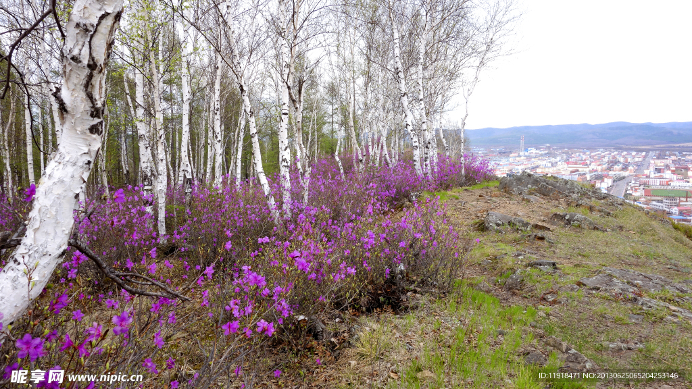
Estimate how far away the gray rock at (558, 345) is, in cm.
273.2
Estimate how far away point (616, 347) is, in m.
2.666
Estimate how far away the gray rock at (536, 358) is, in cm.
253.9
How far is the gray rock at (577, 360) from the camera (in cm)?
247.5
